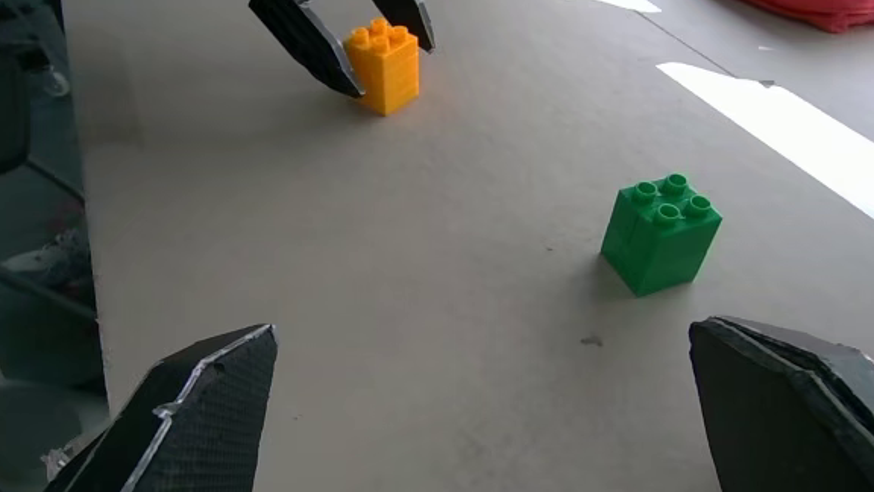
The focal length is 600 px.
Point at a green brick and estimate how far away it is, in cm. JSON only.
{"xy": [663, 225], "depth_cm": 23.6}
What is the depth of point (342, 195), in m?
0.299
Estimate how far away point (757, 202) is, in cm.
29.9
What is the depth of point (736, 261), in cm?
27.0
